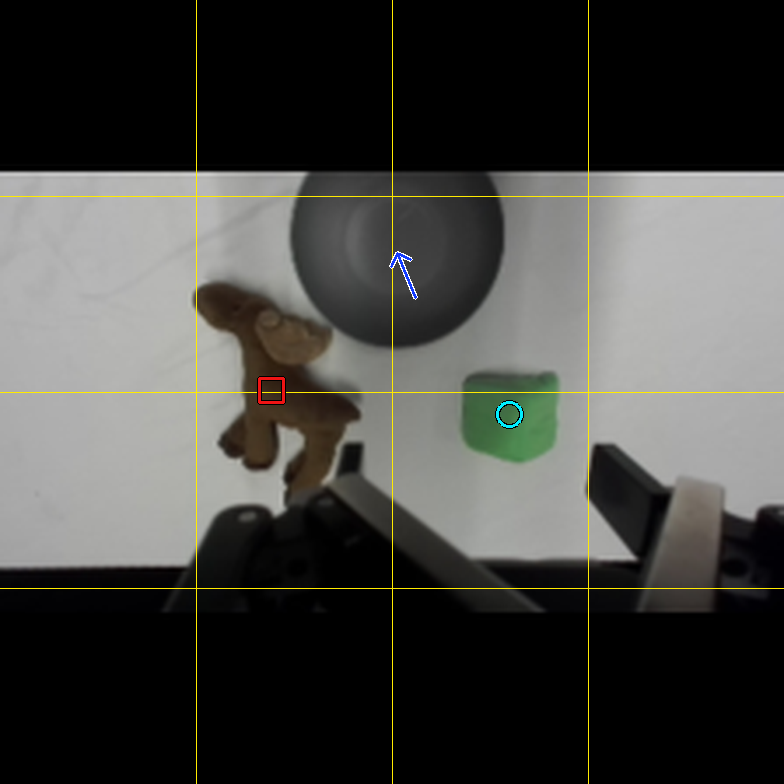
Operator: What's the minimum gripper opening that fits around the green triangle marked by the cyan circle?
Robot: Probably around 9.8 cm.
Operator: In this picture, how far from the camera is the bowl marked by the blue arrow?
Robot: Roughly 39.1 cm from the viewpoint.
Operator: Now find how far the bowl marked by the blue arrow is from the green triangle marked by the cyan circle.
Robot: Around 19.0 cm, point to point.
